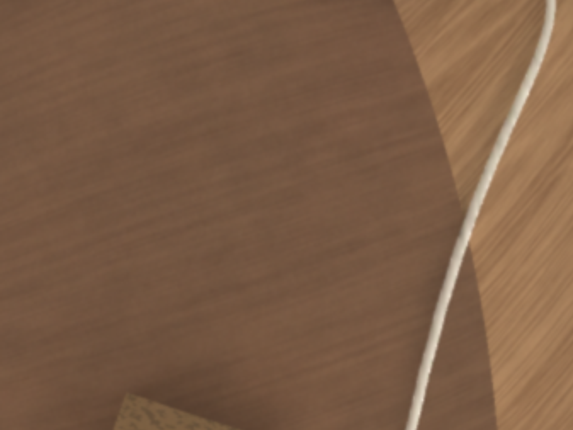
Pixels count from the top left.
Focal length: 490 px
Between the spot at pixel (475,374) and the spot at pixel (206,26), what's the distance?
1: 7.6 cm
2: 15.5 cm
2: 15.5 cm
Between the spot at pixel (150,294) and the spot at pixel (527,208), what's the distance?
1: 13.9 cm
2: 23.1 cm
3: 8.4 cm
1: 13.9 cm
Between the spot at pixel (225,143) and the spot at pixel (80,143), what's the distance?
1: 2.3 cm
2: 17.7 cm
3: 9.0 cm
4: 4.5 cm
4: 4.5 cm
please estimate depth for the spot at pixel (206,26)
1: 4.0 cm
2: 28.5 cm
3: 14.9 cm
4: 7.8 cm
3: 14.9 cm
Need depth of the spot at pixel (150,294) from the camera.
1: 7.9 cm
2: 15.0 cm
2: 15.0 cm
